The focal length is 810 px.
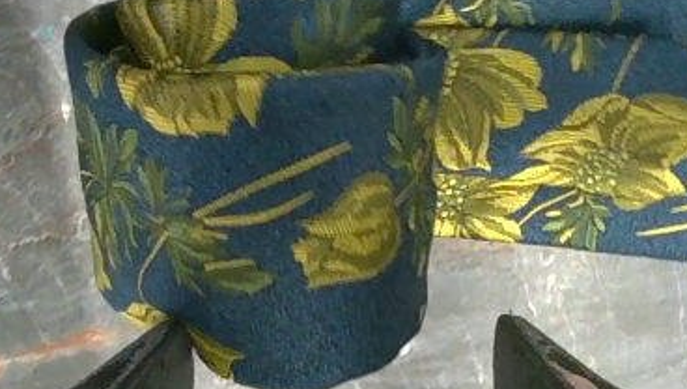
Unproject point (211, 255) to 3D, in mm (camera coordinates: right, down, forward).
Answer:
(-22, 10, 134)

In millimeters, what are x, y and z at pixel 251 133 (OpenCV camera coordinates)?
(-14, -9, 126)

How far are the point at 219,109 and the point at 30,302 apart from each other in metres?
0.12

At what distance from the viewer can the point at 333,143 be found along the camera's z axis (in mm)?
128

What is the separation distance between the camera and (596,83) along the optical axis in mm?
177

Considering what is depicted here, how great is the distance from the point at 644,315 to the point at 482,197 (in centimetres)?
6.4

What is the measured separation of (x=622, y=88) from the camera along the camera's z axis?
178 millimetres

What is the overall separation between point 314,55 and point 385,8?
22mm

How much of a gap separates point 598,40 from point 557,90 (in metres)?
0.01

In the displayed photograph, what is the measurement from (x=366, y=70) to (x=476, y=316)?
0.354 ft

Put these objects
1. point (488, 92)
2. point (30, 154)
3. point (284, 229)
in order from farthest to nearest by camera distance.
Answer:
point (30, 154) → point (488, 92) → point (284, 229)

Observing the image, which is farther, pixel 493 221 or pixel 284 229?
pixel 493 221

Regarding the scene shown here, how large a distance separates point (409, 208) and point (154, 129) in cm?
4.5

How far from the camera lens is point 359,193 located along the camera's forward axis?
13.2cm

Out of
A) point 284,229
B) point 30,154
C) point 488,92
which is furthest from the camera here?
point 30,154

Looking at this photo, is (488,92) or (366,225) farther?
(488,92)

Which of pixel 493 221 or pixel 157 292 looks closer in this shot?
pixel 157 292

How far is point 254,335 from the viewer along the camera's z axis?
5.44 inches

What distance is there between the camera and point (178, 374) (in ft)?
0.43

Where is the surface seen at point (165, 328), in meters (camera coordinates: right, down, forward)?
(-0.030, 0.022, 0.134)

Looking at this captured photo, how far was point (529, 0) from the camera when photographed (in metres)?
0.18

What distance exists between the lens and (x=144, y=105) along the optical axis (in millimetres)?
127

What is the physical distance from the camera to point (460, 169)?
0.18 meters
